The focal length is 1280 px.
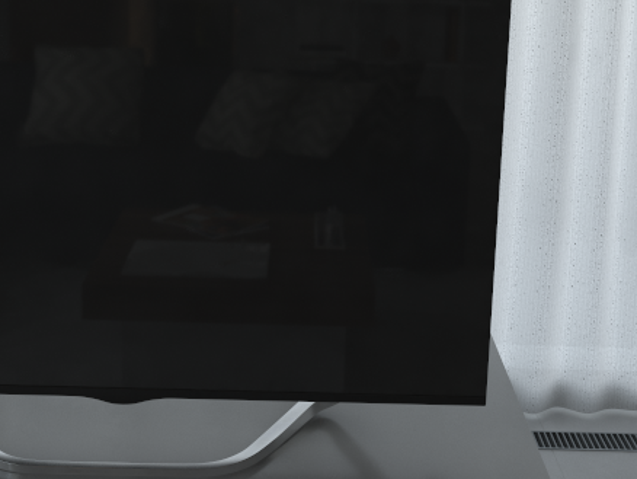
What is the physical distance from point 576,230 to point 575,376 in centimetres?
42

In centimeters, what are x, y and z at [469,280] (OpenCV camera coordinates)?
(25, 7, 214)

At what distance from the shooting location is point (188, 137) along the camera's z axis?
207 centimetres

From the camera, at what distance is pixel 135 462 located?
215 centimetres

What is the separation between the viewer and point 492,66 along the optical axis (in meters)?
2.04

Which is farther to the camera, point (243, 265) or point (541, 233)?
point (541, 233)

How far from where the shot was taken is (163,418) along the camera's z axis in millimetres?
2316

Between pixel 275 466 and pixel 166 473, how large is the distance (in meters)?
0.18

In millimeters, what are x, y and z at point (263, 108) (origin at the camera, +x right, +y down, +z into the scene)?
(-88, -211, 2055)

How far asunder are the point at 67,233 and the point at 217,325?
29 cm

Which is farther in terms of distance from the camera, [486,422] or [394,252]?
[486,422]

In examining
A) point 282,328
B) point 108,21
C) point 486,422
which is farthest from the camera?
point 486,422

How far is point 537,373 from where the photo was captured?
358 centimetres

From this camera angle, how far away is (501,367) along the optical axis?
2603 mm

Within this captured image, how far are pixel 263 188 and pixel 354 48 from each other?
0.27 metres

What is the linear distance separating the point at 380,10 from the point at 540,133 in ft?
4.92

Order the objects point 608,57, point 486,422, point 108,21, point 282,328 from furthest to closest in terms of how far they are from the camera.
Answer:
1. point 608,57
2. point 486,422
3. point 282,328
4. point 108,21

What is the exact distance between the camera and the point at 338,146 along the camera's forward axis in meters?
2.07

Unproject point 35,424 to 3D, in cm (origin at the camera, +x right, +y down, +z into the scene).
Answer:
(-50, 32, 227)

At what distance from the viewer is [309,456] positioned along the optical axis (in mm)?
2187

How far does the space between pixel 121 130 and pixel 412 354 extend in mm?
611

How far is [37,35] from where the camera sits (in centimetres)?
202
